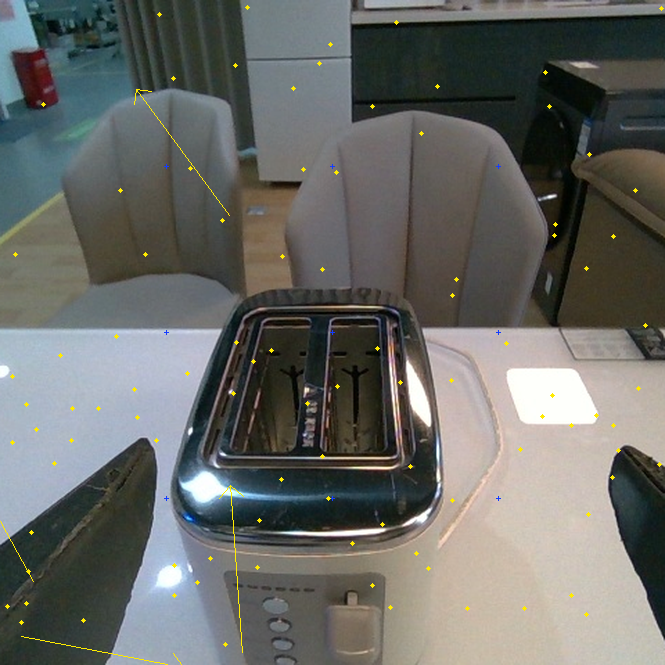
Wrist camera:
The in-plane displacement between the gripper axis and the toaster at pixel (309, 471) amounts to 2cm left and 14cm down.
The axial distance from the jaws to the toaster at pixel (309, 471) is 15cm.
